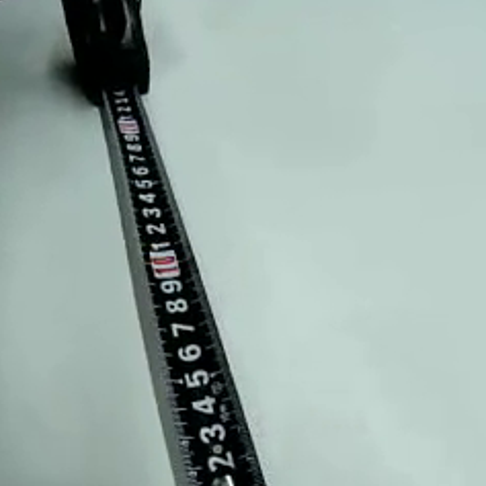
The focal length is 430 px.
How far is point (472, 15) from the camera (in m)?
0.318
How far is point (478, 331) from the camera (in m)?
0.156
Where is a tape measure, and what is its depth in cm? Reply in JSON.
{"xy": [216, 462], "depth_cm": 13.3}
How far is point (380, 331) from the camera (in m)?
0.160
